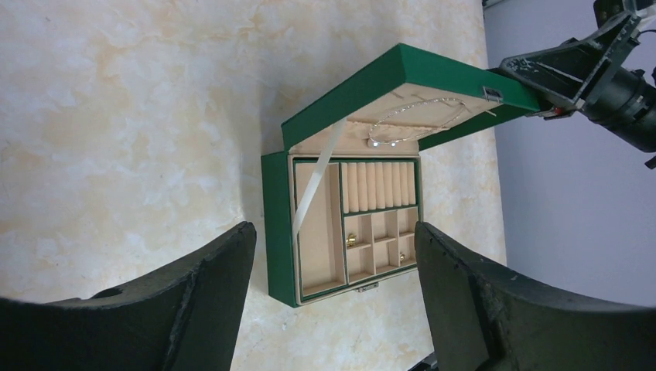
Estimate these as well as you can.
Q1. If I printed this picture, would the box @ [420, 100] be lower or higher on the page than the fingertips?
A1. The box @ [420, 100] is higher in the picture.

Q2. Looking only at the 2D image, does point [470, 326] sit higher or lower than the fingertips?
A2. In the 2D image, point [470, 326] appears lower than the fingertips.

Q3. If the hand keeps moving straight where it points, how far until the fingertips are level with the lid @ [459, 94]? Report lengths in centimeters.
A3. 15.7 centimeters.

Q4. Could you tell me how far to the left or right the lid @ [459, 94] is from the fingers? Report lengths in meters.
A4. Roughly 0.105 meters right for the lid @ [459, 94].

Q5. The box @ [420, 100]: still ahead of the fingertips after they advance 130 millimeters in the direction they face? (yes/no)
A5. Yes

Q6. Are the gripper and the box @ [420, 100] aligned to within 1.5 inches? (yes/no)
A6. No

